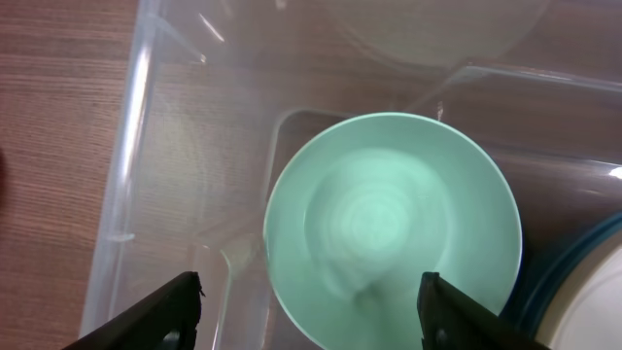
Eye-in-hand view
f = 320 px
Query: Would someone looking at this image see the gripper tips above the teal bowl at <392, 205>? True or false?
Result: False.
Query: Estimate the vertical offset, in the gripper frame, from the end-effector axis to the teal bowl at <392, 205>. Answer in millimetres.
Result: Down: 25 millimetres.
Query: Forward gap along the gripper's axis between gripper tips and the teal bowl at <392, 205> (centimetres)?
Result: 8.8 centimetres.
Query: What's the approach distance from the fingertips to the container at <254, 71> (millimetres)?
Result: 157 millimetres.
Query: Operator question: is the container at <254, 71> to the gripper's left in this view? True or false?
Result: True.
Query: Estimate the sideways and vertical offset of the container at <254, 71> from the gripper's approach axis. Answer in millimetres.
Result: Left: 39 millimetres; up: 41 millimetres.
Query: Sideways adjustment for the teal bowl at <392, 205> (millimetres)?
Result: Right: 48 millimetres.
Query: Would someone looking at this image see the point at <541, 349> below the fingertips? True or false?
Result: True.
